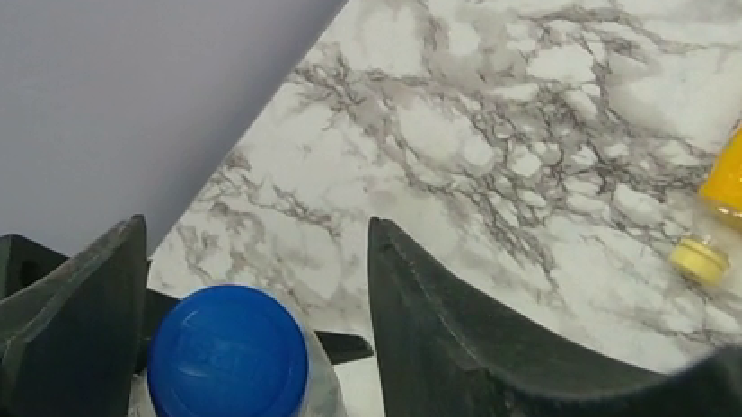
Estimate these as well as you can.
Adding atmospheric haze in post, where far objects fade toward gray, which of the yellow cap at (701, 263) or the blue cap at (227, 353) would keep more of its original color?
Options: the yellow cap | the blue cap
the blue cap
If a robot correctly reported which side of the yellow cap at (701, 263) the blue cap at (227, 353) is on, what did it report, right or left?
Options: left | right
left
If a lamp at the camera lit two equally pale objects, which would get more light, the blue cap at (227, 353) or the yellow cap at (701, 263)?
Options: the blue cap | the yellow cap
the blue cap
Rotate the picture so its left edge becomes the top. Is the blue cap at (227, 353) now below or above the yellow cap at (701, 263)?
Options: above | below
above
